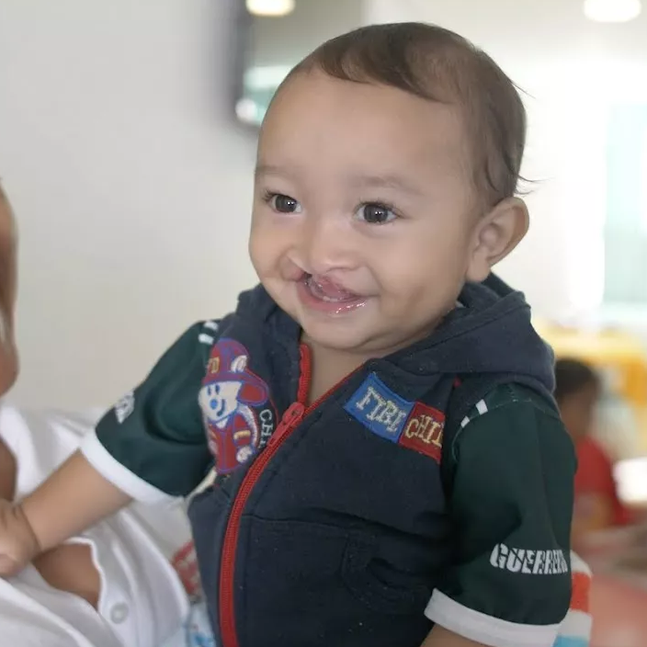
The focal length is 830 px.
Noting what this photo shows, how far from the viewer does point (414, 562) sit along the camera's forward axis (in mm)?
624

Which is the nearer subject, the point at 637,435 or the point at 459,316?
the point at 459,316

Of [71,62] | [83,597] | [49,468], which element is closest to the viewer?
[83,597]

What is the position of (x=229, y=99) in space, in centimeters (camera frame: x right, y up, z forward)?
(-18, 43, 160)

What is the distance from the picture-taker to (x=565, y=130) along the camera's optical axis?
6.78 ft

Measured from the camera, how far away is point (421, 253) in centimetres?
57

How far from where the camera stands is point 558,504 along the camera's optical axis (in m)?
0.60

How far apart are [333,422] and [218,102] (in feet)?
3.68

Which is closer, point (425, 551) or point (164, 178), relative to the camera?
point (425, 551)

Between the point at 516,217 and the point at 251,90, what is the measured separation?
103 cm

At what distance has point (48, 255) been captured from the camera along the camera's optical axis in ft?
4.80

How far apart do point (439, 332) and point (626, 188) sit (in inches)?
68.7

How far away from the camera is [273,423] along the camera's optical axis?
2.14ft

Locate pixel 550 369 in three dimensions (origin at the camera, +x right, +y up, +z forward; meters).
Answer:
(0.17, -0.04, 0.64)

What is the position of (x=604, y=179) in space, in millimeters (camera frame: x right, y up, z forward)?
(716, 367, 2115)

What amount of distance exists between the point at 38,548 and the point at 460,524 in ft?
1.24

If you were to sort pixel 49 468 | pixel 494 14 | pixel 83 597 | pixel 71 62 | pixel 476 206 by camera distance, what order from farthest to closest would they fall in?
pixel 494 14
pixel 71 62
pixel 49 468
pixel 83 597
pixel 476 206

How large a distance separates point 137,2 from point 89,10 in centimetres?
10

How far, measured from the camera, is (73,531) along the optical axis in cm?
75

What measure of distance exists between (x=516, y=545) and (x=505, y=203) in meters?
0.24

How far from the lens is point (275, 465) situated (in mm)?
619

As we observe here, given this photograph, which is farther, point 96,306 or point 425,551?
point 96,306

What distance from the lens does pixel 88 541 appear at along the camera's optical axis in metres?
0.76
